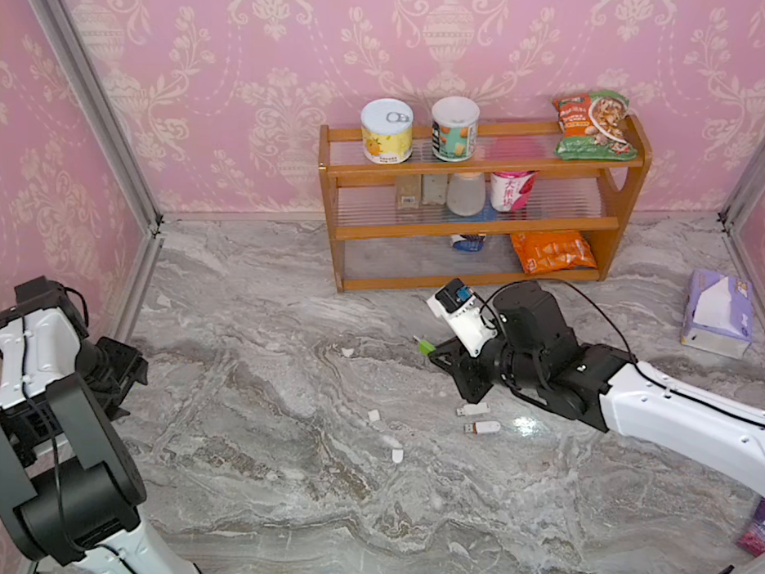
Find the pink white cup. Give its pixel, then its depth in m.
(512, 191), 0.984 m
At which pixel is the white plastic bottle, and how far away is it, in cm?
(466, 190), 100.7 cm
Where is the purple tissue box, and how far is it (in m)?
(719, 318), 0.998 m
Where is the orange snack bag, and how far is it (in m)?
(540, 252), 1.114 m
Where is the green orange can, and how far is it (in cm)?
(454, 118), 86.2 cm
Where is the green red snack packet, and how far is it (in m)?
(594, 126), 0.889 m
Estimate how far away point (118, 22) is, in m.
0.945
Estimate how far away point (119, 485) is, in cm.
49.5
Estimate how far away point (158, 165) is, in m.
1.171
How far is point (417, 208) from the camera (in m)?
1.021
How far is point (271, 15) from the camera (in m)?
0.937
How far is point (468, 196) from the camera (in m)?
1.002
